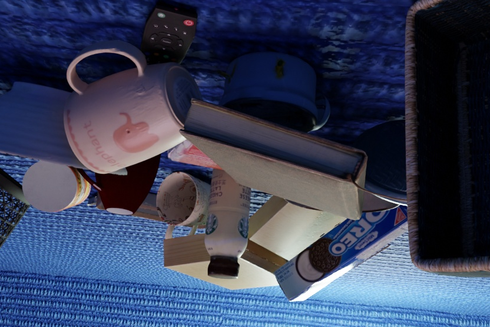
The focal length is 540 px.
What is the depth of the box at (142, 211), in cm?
101.4
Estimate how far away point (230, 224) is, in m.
0.675
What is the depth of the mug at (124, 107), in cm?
47.2
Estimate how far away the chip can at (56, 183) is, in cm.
73.1
